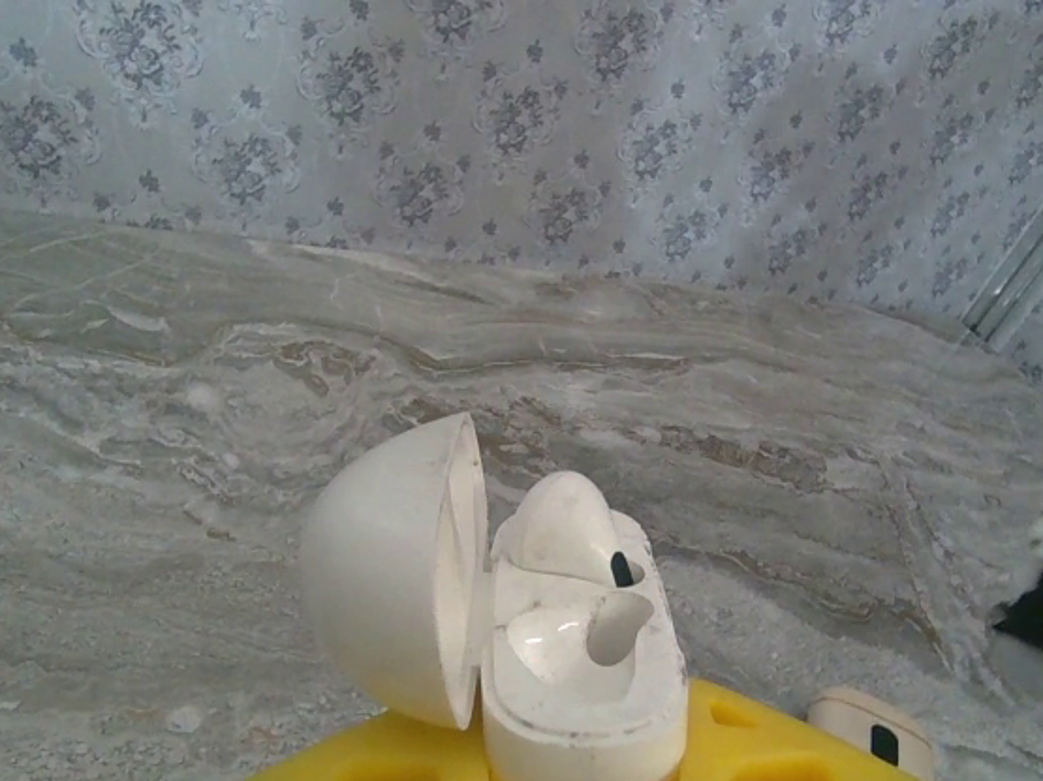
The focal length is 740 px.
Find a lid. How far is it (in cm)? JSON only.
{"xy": [395, 539], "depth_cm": 6.6}
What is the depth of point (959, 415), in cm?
62.2
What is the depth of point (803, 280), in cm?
70.9
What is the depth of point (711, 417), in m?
0.49
